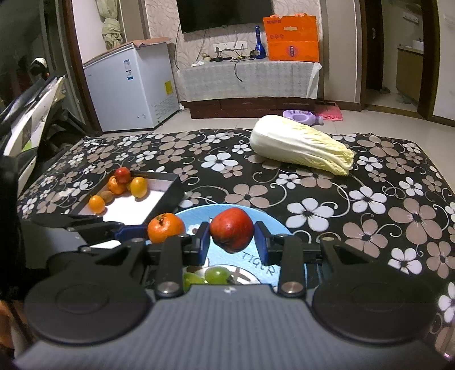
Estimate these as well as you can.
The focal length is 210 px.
Looking at the tray and the red apple, the camera sits closer to the red apple.
Looking at the white freezer and the mandarin, the camera sits closer to the mandarin.
The breadth of the red apple is about 1.2 inches.
